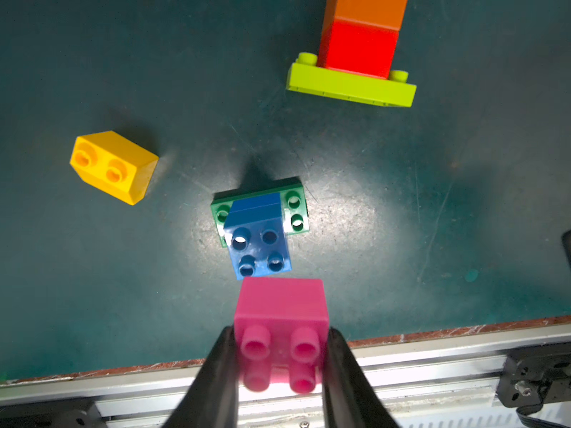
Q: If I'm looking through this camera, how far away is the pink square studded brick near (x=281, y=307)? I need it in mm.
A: 81
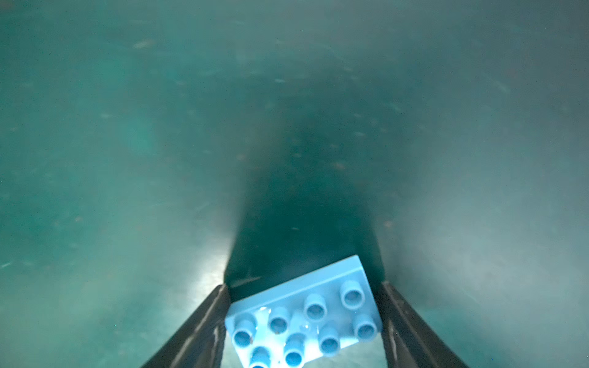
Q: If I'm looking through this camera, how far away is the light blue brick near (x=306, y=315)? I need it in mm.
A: 75
